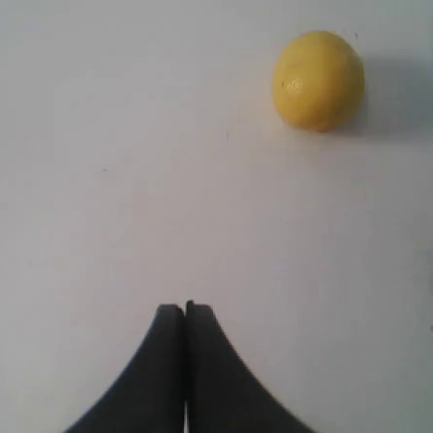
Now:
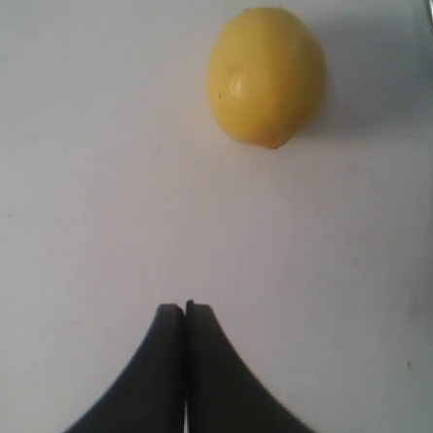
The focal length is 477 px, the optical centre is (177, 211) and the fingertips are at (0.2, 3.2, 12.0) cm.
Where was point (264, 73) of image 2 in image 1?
[319, 67]
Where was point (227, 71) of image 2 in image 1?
[289, 67]
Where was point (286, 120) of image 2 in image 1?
[333, 105]
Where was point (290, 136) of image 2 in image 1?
[335, 125]
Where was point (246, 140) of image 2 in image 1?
[299, 124]
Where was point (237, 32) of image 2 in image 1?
[299, 43]
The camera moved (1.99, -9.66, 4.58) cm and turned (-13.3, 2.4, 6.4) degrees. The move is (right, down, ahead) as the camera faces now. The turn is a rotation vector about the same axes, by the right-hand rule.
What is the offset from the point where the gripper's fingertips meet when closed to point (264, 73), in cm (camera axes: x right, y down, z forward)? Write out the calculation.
In image 1: (319, 67)
Lens distortion: small
Corrected for the turn = (319, 67) rotated by (13.3, -2.4, -6.4) degrees = (287, -79)
Disparity in y = -79 - 73 = -152 px
Pixels from centre = -79 - 211 = -290 px
Depth = (focal length * move down - pixels from centre * move ahead) / disparity = (477 * (-9.66) - (-290) * 4.58) / (-152) = (-4607.82 - (-1328.2)) / (-152) = -3279.62 / (-152) = 21.6 cm
Right of the camera = (x - centre x) * depth / focal length = (264 - 177) * 21.6 / 477 = 3.9 cm
Down from the camera = (y - centre y) * depth / focal length = (73 - 211) * 21.6 / 477 = -6.2 cm
From the fingertips = (right, down, depth) - fingertips = (3.9, -6.2, 21.6) - (0.2, 3.2, 12.0) = (3.7, -9.4, 9.6) cm
Between the fingers? no
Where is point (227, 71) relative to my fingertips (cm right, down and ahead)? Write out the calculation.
In image 1: (289, 67)
Lens distortion: small
Corrected for the turn = (289, 67) rotated by (13.3, -2.4, -6.4) degrees = (254, -76)
Disparity in y = -76 - 71 = -147 px
Pixels from centre = -76 - 211 = -287 px
Depth = (focal length * move down - pixels from centre * move ahead) / disparity = (477 * (-9.66) - (-287) * 4.58) / (-147) = (-4607.82 - (-1314.46)) / (-147) = -3293.36 / (-147) = 22.4 cm
Right of the camera = (x - centre x) * depth / focal length = (227 - 177) * 22.4 / 477 = 2.3 cm
Down from the camera = (y - centre y) * depth / focal length = (71 - 211) * 22.4 / 477 = -6.6 cm
From the fingertips = (right, down, depth) - fingertips = (2.3, -6.6, 22.4) - (0.2, 3.2, 12.0) = (2.1, -9.8, 10.4) cm
Between the fingers? no
